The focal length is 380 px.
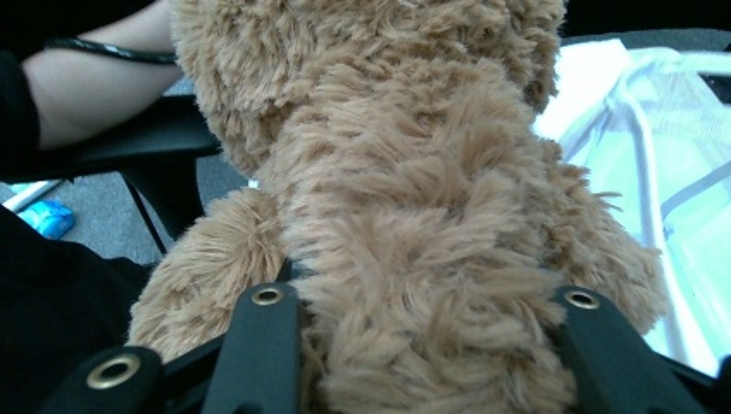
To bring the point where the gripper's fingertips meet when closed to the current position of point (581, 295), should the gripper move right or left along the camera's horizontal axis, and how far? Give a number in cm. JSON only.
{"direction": "right", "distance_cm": 3.3}

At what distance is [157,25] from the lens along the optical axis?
37.4cm

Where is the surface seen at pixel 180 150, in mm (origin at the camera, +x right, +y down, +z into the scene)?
(-202, -61, 409)

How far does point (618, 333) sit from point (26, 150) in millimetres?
501

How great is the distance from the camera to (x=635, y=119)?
0.440 m

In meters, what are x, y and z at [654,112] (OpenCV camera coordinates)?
(0.352, -0.114, 0.453)

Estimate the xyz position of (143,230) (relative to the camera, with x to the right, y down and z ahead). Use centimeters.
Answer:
(-69.0, 7.3, 116.4)

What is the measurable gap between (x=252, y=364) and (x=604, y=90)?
1.805 feet

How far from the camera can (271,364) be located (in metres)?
0.056

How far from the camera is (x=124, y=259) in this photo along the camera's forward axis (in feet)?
1.505

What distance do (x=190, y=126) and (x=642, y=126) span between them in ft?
1.711

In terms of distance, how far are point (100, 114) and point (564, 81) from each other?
54.4 cm

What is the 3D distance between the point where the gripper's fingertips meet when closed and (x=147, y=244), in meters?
1.232

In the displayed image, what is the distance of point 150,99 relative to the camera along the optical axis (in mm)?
410

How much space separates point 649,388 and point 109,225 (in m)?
1.409

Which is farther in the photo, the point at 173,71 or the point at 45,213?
the point at 45,213

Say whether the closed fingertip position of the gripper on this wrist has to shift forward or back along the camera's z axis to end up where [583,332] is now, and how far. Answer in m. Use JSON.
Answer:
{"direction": "back", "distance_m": 0.049}

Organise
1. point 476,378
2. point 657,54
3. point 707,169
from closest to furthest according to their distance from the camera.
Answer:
1. point 476,378
2. point 707,169
3. point 657,54

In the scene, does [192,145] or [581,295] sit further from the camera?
[192,145]

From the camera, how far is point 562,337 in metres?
0.065

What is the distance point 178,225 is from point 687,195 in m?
0.636

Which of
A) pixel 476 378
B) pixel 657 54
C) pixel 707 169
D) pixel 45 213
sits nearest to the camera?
pixel 476 378

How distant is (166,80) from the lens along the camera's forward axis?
1.320 ft

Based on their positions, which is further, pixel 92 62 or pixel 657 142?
pixel 657 142

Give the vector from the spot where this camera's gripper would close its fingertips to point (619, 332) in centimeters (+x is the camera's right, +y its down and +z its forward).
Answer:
(3.4, 1.5, -4.9)

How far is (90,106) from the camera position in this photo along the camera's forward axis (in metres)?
0.378

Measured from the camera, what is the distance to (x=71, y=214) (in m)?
1.170
